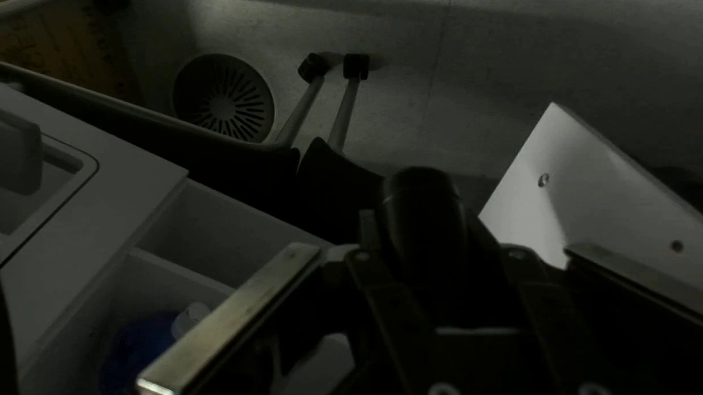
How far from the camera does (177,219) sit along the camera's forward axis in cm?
40.4

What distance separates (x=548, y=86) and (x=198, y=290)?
30.90 inches

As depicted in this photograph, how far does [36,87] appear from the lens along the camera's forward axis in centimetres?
46.1

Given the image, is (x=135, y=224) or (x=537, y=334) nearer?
(x=537, y=334)

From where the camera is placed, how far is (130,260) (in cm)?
32.3

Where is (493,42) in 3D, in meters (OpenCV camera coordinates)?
(0.276, -0.301, 0.817)

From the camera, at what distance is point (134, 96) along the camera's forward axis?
37.56 inches

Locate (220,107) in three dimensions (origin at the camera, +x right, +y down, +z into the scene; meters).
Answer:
(-0.302, -0.207, 0.962)

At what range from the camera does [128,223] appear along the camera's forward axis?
33.5 cm

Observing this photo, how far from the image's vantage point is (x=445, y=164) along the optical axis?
3.139ft

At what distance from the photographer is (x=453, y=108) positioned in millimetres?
889

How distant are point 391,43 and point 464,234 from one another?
0.77 meters

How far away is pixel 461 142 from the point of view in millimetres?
925

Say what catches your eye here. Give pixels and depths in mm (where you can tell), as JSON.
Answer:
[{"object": "pale cap", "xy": [190, 319]}, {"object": "black bottle", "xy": [424, 214], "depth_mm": 145}]

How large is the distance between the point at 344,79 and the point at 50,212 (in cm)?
67.0

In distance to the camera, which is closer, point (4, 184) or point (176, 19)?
point (4, 184)

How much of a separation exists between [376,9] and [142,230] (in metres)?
0.65
